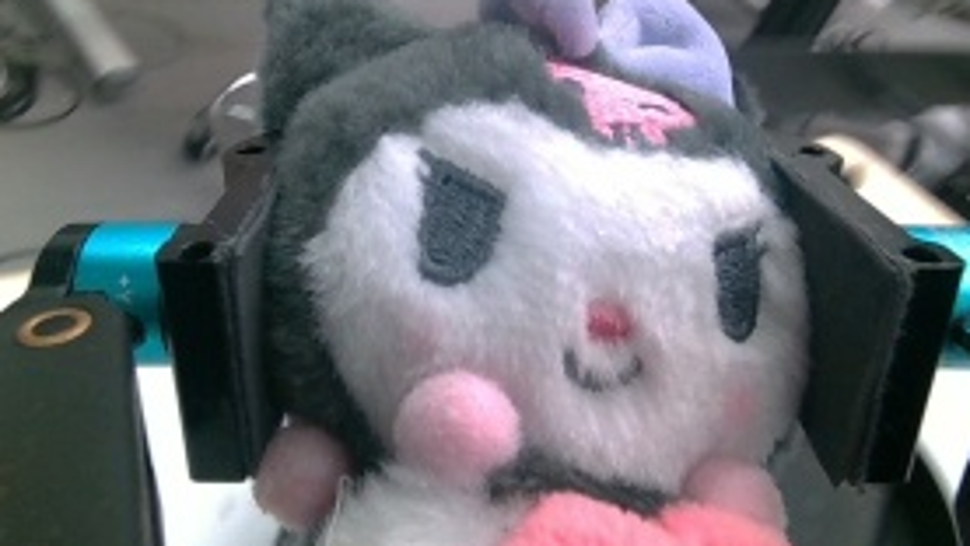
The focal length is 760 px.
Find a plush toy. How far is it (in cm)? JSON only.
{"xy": [534, 278], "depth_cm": 7.5}
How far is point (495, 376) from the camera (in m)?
0.07
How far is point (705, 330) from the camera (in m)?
0.08
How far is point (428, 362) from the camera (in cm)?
7.5
